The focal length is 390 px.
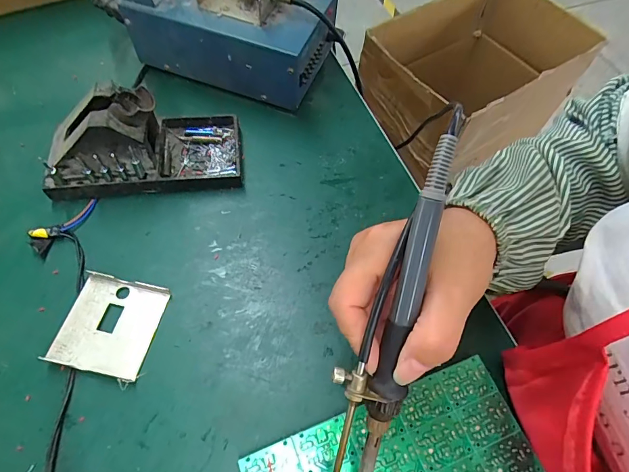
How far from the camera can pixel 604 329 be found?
0.203 metres

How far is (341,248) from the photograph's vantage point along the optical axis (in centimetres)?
33.2

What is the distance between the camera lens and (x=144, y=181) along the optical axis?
1.107 feet

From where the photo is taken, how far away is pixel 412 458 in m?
0.246

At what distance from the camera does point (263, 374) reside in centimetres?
28.1

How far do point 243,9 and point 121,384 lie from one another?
1.134 ft

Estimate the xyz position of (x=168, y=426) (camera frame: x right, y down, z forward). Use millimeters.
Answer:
(-97, 127, 261)

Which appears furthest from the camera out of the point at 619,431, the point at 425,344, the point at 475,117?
the point at 475,117

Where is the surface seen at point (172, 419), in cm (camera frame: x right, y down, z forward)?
(-9.5, 12.3, 26.3)

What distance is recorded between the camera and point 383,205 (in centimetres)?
35.8

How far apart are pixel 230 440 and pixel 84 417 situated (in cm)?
9.9

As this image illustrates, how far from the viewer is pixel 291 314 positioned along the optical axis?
0.303 metres

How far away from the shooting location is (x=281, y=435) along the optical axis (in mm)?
261

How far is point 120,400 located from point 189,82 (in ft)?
1.057

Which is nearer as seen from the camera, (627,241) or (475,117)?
(627,241)

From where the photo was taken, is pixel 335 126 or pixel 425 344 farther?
pixel 335 126

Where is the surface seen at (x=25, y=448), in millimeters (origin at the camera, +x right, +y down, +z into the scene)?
(-185, 136, 251)

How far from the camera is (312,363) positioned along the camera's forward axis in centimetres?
28.5

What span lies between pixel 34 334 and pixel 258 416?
0.174 m

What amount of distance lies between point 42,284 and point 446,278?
29.7 centimetres

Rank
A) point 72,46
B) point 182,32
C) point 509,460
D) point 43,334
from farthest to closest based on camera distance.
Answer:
point 72,46 → point 182,32 → point 43,334 → point 509,460

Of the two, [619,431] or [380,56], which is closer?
[619,431]

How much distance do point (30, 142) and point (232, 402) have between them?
12.16 inches
